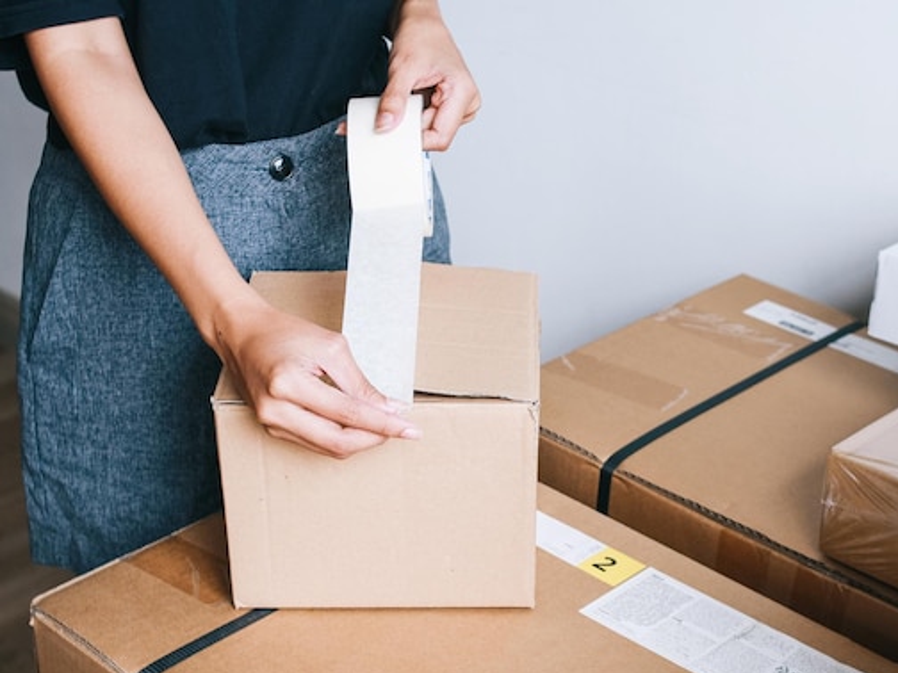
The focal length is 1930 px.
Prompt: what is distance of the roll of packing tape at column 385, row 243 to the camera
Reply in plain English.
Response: Looks like 1.44 metres.

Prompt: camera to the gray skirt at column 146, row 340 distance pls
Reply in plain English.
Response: 1.58 metres or so.

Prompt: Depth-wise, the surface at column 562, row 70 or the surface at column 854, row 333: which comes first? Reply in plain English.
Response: The surface at column 854, row 333, it seems.

